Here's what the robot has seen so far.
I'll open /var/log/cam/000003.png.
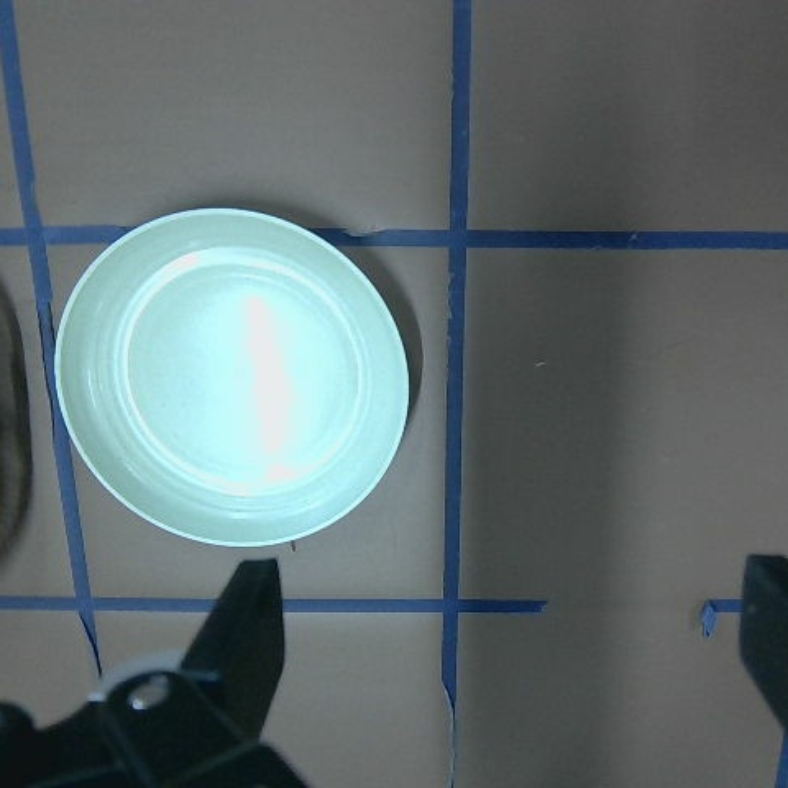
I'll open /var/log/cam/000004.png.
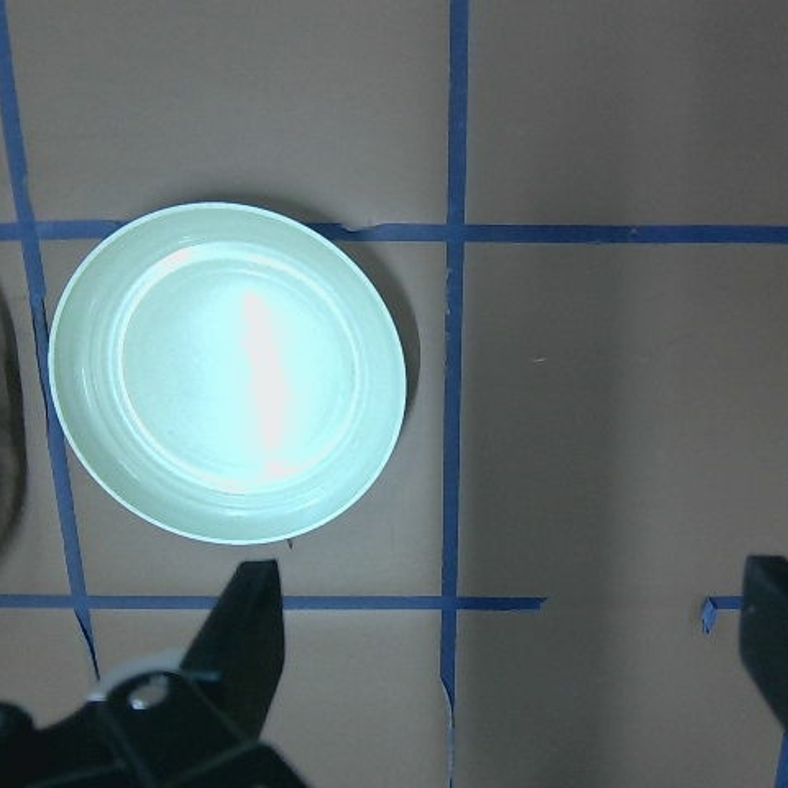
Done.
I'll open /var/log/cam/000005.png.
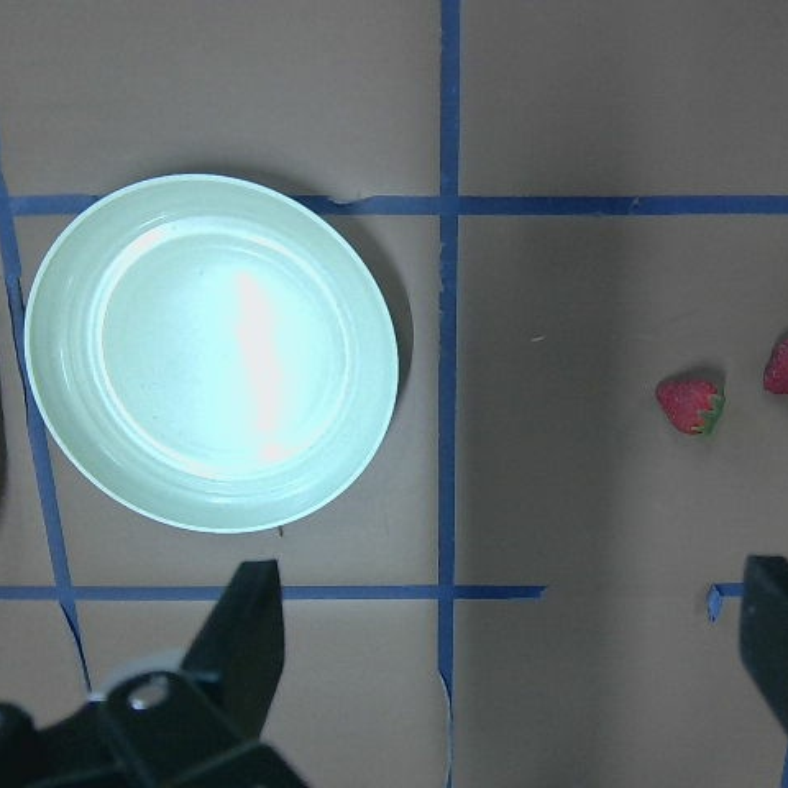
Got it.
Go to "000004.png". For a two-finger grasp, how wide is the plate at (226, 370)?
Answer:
19.9 cm
